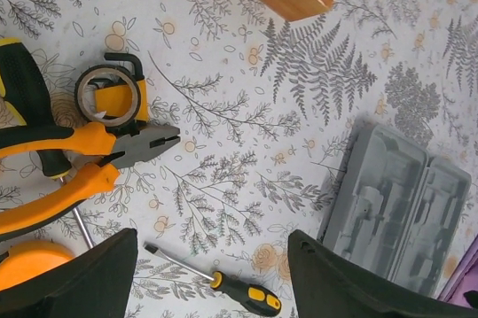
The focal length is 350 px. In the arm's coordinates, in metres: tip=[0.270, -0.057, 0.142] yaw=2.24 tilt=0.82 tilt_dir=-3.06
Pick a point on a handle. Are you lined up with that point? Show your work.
Handle: at (257, 298)
Spot straight below the gripper: (123, 182)
Gap right in the image ~ 0.112 m
Gap up in the image ~ -0.118 m
Image right, in the arm's axes = (cos(yaw), sin(yaw)) = (cos(2.24), sin(2.24)) = (-0.620, 0.784)
Image up, in the arm's axes = (-sin(yaw), cos(yaw)) = (-0.784, -0.620)
Move = gap right * image right + gap up * image up = 0.112 * (-0.620, 0.784) + (-0.118) * (-0.784, -0.620) = (0.023, 0.161) m
Target = tip + move = (0.270, -0.057) + (0.023, 0.161) = (0.293, 0.104) m
Length of the move = sqrt(0.023**2 + 0.161**2) = 0.163 m
Lined up (within 0.02 m)? 0.163 >= 0.02, so no
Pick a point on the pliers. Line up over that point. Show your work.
Pliers: at (147, 141)
Spot straight below the gripper: (123, 182)
Gap right in the image ~ 0.013 m
Gap up in the image ~ 0.031 m
Image right, in the arm's axes = (cos(yaw), sin(yaw)) = (cos(2.24), sin(2.24)) = (-0.620, 0.784)
Image up, in the arm's axes = (-sin(yaw), cos(yaw)) = (-0.784, -0.620)
Move = gap right * image right + gap up * image up = 0.013 * (-0.620, 0.784) + 0.031 * (-0.784, -0.620) = (-0.032, -0.009) m
Target = tip + move = (0.270, -0.057) + (-0.032, -0.009) = (0.238, -0.066) m
Length of the move = sqrt((-0.032)**2 + (-0.009)**2) = 0.033 m
Already lined up (within 0.02 m)? 0.033 >= 0.02, so no
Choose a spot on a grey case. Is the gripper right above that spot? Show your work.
Grey case: at (401, 197)
Spot straight below the gripper: (123, 182)
Gap right in the image ~ 0.327 m
Gap up in the image ~ -0.046 m
Image right, in the arm's axes = (cos(yaw), sin(yaw)) = (cos(2.24), sin(2.24)) = (-0.620, 0.784)
Image up, in the arm's axes = (-sin(yaw), cos(yaw)) = (-0.784, -0.620)
Move = gap right * image right + gap up * image up = 0.327 * (-0.620, 0.784) + (-0.046) * (-0.784, -0.620) = (-0.167, 0.285) m
Target = tip + move = (0.270, -0.057) + (-0.167, 0.285) = (0.103, 0.228) m
Length of the move = sqrt((-0.167)**2 + 0.285**2) = 0.330 m
Lined up (within 0.02 m)? 0.330 >= 0.02, so no
